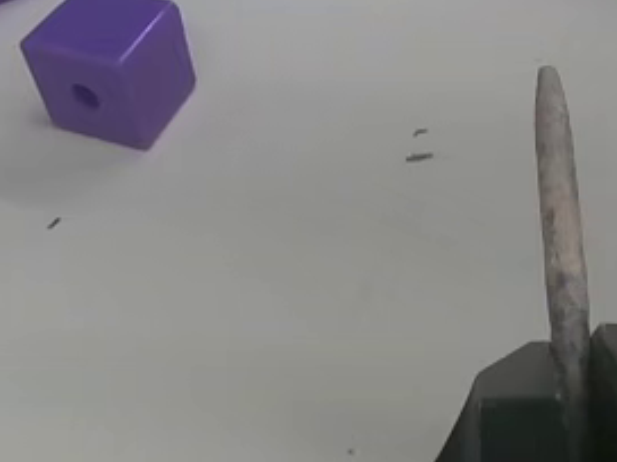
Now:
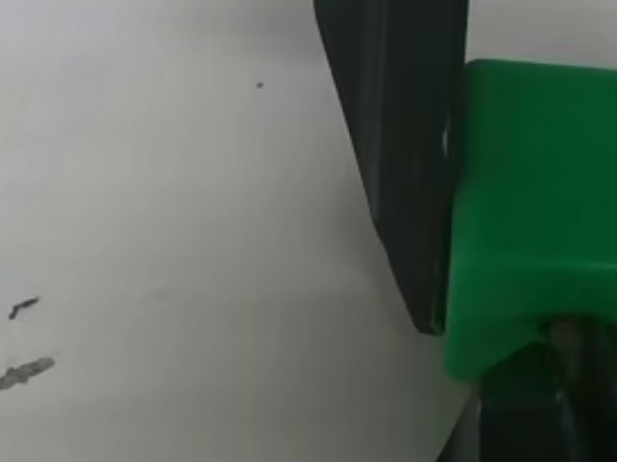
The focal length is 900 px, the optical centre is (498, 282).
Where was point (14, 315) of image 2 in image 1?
[415, 136]
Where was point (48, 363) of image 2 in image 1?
[429, 156]
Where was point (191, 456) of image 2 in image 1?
[491, 201]
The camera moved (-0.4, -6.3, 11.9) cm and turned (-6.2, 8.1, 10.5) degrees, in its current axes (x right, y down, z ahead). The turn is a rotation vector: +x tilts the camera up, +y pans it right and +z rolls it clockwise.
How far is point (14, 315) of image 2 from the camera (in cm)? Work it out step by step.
Same point in image 1: (415, 136)
Lens distortion: small
Corrected for the turn = (415, 136) rotated by (6.2, -8.1, -10.5) degrees = (245, 60)
Shift in y = 60 - 315 = -255 px
Pixels from centre = 60 - 282 = -222 px
Depth = (focal length × move down - pixels from centre × move ahead) / shift = (900 × (-6.3) - (-222) × 11.9) / (-255) = (-5670 - (-2641.8)) / (-255) = -3028.2 / (-255) = 11.9 cm
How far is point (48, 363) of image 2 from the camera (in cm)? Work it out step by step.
Same point in image 1: (429, 156)
Lens distortion: small
Corrected for the turn = (429, 156) rotated by (6.2, -8.1, -10.5) degrees = (264, 78)
Shift in y = 78 - 363 = -285 px
Pixels from centre = 78 - 282 = -204 px
Depth = (focal length × move down - pixels from centre × move ahead) / shift = (900 × (-6.3) - (-204) × 11.9) / (-285) = (-5670 - (-2427.6)) / (-285) = -3242.4 / (-285) = 11.4 cm
